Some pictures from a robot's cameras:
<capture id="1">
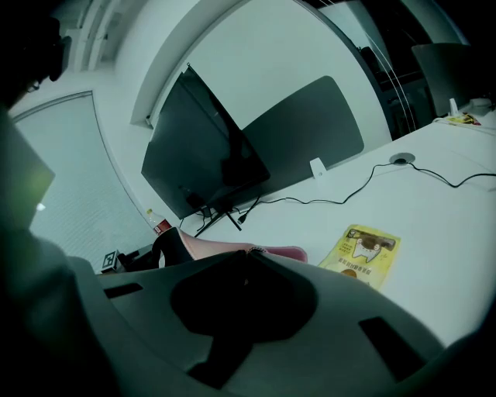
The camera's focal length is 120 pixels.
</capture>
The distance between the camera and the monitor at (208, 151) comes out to 30.6 centimeters.
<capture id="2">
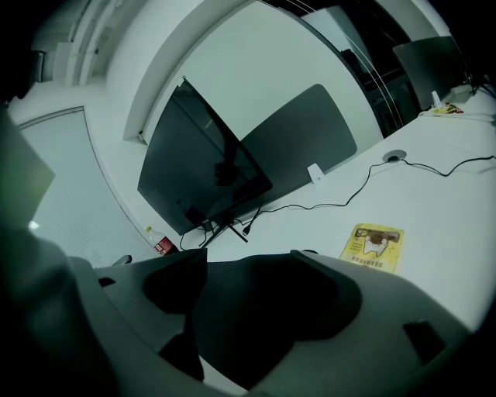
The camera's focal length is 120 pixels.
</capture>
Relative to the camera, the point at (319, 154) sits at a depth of 32.7 centimeters.
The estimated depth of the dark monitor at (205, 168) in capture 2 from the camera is 31.9 centimeters.
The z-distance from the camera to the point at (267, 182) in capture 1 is 44.0 centimeters.
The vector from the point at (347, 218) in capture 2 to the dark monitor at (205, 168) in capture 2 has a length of 36.1 centimeters.
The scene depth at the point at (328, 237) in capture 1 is 16.3 centimeters.
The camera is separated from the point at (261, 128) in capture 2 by 34.3 centimeters.
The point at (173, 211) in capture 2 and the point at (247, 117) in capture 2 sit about 58.2 centimeters from each other.
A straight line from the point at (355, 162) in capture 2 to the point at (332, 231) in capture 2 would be 26.2 centimeters long.
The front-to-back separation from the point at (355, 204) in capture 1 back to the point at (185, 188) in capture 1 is 26.8 centimeters.
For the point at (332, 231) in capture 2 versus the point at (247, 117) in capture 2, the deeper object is the point at (247, 117) in capture 2.
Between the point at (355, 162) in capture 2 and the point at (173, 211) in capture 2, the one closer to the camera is the point at (355, 162) in capture 2.
